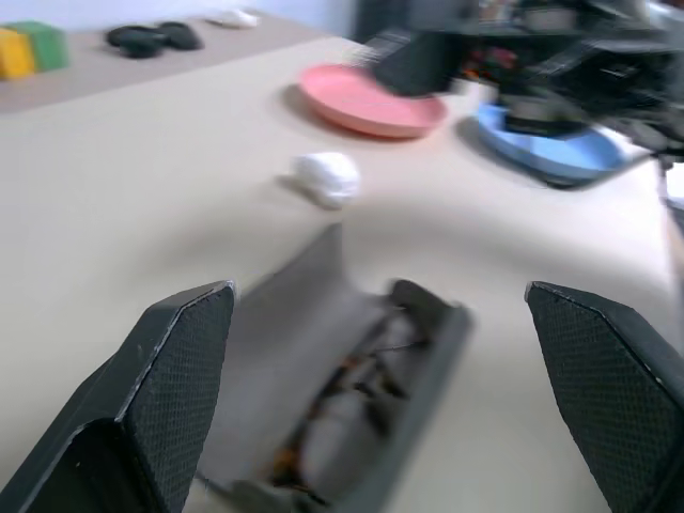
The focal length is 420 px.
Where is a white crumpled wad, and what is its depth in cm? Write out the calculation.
Location: (328, 175)
Opposite edges: (297, 158), (354, 195)
Span in pixels = sqrt((354 - 297)^2 + (195 - 158)^2) = 68 px
True span: about 5.7 cm
Distance = focal length * true span / span in pixels = 420 * 5.7 / 68 = 35.2 cm
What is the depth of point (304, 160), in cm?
35.1
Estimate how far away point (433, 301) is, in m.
0.250
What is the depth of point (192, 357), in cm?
7.6
